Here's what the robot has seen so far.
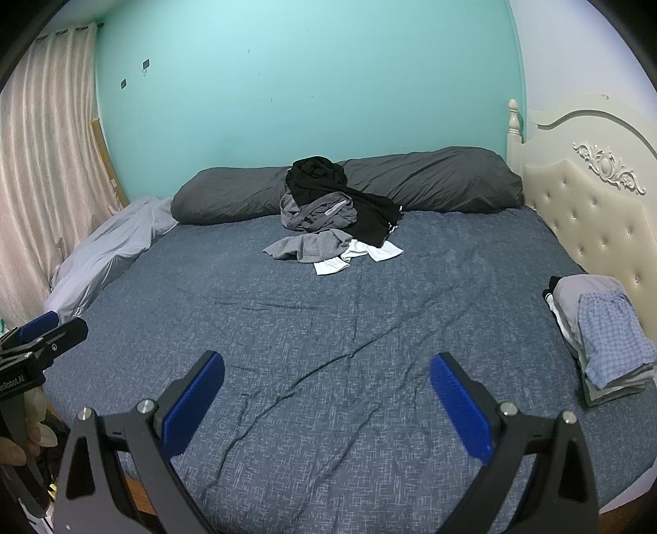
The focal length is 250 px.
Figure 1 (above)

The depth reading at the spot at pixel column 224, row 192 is 115 cm.
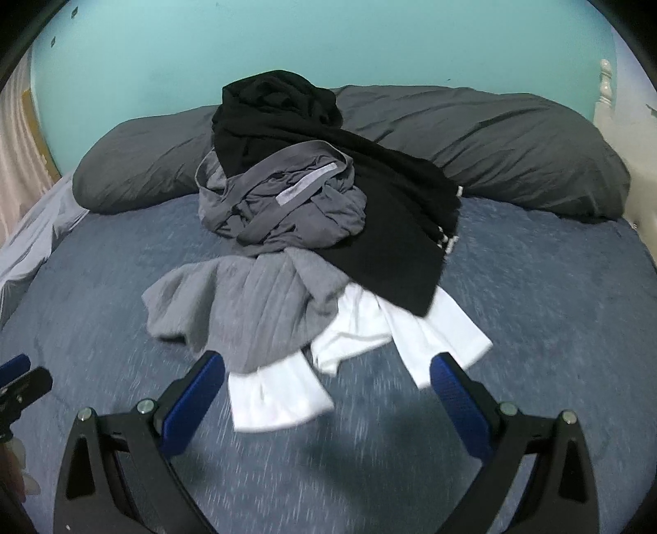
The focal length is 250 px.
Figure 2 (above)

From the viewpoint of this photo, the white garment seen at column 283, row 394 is 24 cm away.
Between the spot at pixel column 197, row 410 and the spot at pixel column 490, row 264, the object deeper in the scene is the spot at pixel column 490, row 264.
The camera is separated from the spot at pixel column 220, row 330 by 28 cm.
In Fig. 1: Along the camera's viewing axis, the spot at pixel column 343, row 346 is 56 cm out.
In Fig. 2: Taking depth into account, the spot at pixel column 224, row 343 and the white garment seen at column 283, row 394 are 9 cm apart.
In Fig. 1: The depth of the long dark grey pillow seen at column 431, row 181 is 97 cm.
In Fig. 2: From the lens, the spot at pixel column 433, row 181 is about 38 cm away.
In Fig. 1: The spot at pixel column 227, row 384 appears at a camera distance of 51 cm.
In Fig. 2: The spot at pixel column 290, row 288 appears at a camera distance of 29 cm.
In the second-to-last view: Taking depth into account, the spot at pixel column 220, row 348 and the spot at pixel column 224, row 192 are 89 cm apart.
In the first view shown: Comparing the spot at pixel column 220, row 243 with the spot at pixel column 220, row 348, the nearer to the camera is the spot at pixel column 220, row 348.
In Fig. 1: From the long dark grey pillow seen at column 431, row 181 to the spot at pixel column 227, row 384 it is 105 cm.
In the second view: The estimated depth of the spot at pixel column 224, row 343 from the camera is 27 cm.
